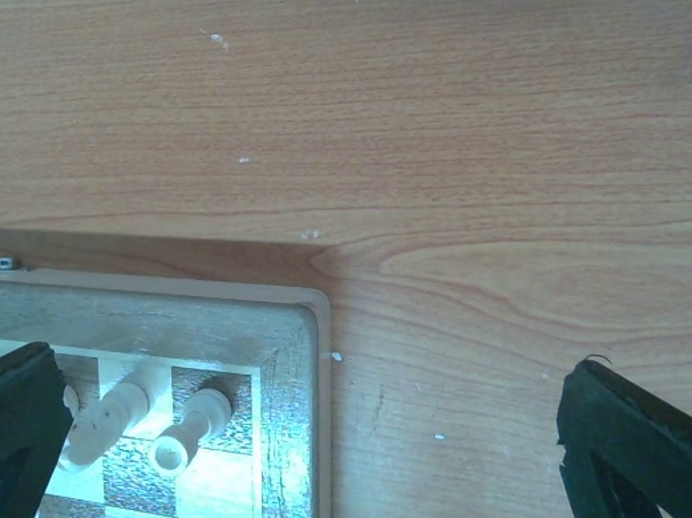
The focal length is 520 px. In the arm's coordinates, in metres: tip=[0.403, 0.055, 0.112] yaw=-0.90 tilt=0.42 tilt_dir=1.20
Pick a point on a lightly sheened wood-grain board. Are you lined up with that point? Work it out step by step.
Lightly sheened wood-grain board: pixel (446, 98)
Where the gripper would land: (378, 268)
Offset right in the picture ≈ 0.023 m
Offset up in the picture ≈ 0.062 m
Picture right, in the arm's axes = (cos(yaw), sin(yaw)) = (cos(-0.90), sin(-0.90)) = (0.622, -0.783)
Picture up, in the arm's axes = (-sin(yaw), cos(yaw)) = (0.783, 0.622)
Move = offset right × picture right + offset up × picture up = 0.023 × (0.622, -0.783) + 0.062 × (0.783, 0.622) = (0.063, 0.021) m
Target = tip + move = (0.403, 0.055) + (0.063, 0.021) = (0.466, 0.076) m
Length of the move = √(0.063² + 0.021²) = 0.066 m
Lined up (within 0.02 m)? 0.066 ≥ 0.02, so no
